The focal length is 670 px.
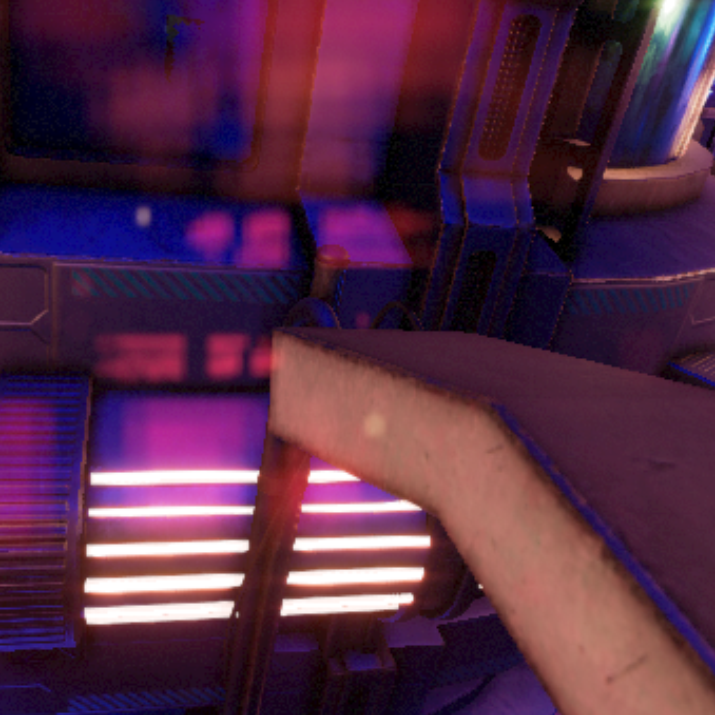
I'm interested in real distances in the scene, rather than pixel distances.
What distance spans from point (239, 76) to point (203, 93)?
193 mm

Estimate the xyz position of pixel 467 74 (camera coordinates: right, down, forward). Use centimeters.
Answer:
(40, -110, 263)

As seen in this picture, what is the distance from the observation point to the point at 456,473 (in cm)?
73

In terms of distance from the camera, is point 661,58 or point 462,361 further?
point 661,58

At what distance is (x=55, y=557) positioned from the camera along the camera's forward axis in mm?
2260

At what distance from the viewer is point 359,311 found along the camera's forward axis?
3.04 m

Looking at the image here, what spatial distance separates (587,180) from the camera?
342 cm

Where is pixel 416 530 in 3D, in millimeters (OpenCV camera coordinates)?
(208, 677, 2837)

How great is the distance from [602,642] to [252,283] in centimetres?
257

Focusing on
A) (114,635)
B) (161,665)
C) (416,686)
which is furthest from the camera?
(416,686)

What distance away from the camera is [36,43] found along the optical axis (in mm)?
2786

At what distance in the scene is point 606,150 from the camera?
333cm

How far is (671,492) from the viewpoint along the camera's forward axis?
590 mm

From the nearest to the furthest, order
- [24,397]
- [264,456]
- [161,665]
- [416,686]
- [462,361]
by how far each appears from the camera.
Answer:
1. [462,361]
2. [264,456]
3. [24,397]
4. [161,665]
5. [416,686]

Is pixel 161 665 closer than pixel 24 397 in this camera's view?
No

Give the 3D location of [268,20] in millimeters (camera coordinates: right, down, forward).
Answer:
(-418, -1573, 2998)

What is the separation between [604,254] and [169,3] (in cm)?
253

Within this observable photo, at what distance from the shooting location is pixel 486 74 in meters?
2.64

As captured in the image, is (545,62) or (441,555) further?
(441,555)

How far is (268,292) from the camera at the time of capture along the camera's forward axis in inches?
118

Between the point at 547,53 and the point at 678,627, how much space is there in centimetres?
264

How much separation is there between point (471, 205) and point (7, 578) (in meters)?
2.23

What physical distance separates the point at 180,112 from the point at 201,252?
2.63 feet
